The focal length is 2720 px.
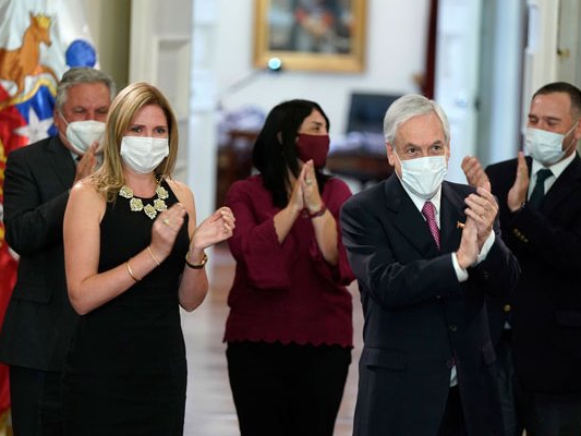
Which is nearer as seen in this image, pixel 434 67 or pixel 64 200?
pixel 64 200

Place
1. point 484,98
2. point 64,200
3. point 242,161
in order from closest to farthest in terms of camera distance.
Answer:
point 64,200, point 484,98, point 242,161

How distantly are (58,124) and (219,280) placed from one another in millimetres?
15485

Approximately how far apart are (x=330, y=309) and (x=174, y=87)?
499cm

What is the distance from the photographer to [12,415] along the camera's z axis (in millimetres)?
9998

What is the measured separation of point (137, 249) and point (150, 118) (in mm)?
461

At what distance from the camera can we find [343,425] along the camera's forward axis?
47.0 feet

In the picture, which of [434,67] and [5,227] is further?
[434,67]

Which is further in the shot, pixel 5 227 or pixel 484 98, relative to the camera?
pixel 484 98

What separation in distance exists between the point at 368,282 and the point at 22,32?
4.68 meters

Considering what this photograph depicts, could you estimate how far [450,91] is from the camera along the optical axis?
25.7 m

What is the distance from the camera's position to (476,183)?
31.7 feet

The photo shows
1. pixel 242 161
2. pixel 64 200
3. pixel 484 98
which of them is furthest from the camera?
pixel 242 161

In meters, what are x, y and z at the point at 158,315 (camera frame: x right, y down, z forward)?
(-0.39, 0.29, 8.06)

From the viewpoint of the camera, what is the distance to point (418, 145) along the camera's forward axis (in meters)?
8.04

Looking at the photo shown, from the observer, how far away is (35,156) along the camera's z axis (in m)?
9.95

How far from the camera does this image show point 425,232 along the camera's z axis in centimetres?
799

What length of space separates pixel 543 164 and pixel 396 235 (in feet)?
8.13

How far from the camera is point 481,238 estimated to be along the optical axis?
7.70 metres

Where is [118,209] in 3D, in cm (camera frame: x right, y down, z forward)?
(-51, -2, 801)

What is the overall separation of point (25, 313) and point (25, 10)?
8.70 ft

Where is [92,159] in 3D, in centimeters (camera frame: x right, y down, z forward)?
(-70, -21, 966)

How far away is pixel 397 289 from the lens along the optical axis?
7653 mm
